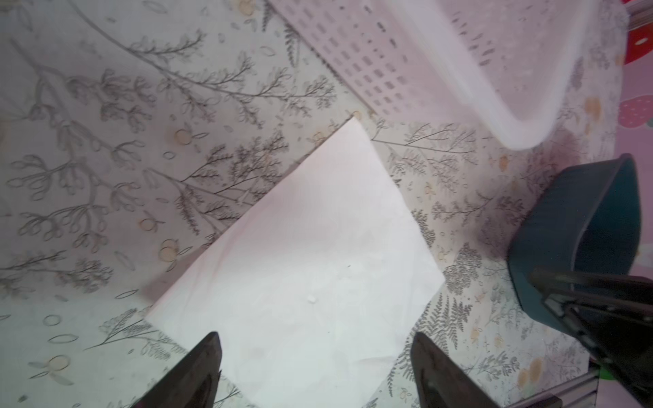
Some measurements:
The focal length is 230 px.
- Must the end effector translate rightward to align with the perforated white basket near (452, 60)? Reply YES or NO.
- YES
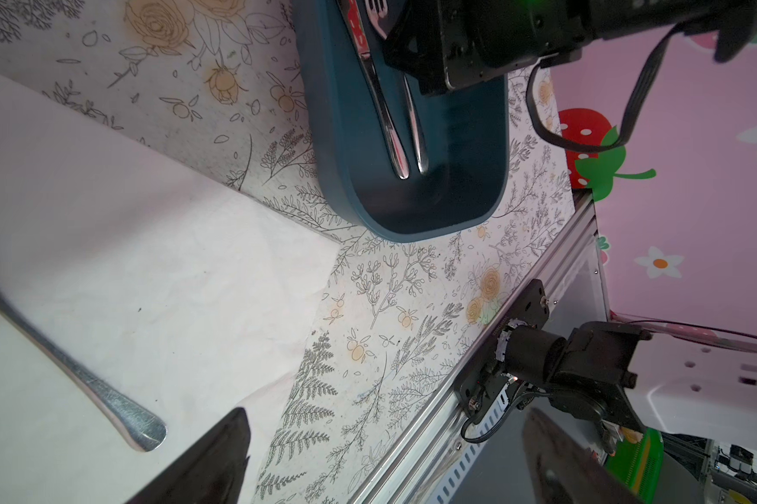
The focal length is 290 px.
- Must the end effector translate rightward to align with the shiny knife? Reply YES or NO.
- NO
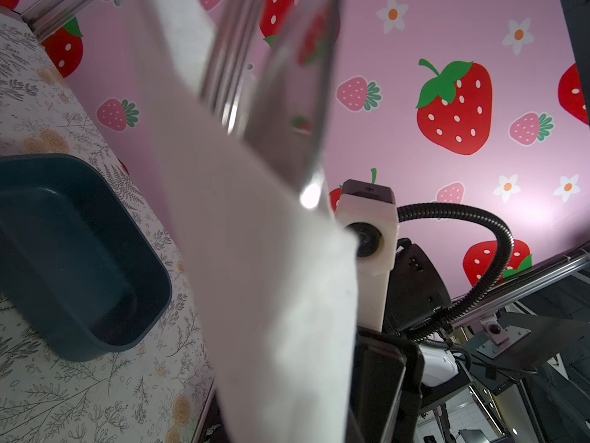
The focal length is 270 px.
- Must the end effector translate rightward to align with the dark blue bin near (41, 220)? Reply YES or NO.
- NO
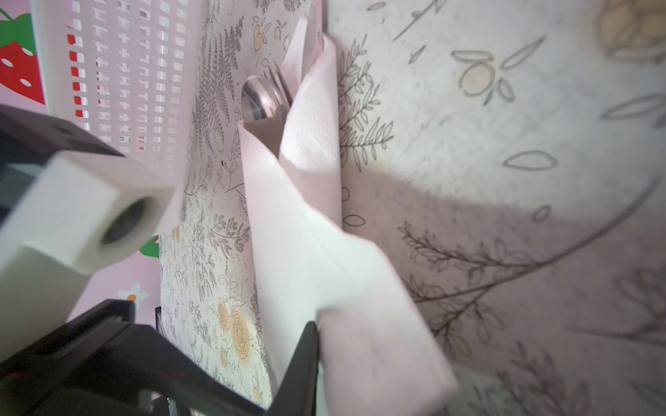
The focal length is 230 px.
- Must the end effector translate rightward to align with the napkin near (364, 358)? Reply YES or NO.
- YES
